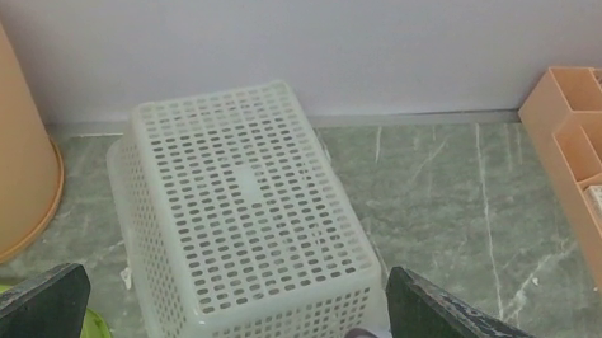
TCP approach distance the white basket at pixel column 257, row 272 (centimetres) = 20
